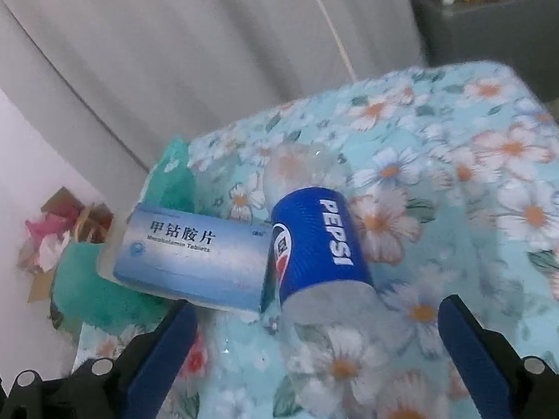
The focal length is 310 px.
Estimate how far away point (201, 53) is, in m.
0.968
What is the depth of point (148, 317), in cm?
25.6
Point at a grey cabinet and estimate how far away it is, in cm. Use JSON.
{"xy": [505, 30], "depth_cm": 63.5}
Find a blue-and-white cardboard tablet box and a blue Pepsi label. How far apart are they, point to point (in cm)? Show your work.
Blue-and-white cardboard tablet box: at (191, 260), depth ≈ 23.4 cm
Blue Pepsi label: at (318, 247), depth ≈ 18.6 cm
Gap in the image plane ≈ 10.2 cm
Depth gap = 23.4 − 18.6 = 4.8 cm
Total distance = √(gap in the image plane² + depth gap²) = √(10.2² + 4.8²) = 11.3 cm
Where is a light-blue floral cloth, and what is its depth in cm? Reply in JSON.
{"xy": [511, 196], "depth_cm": 21.4}
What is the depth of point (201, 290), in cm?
22.6
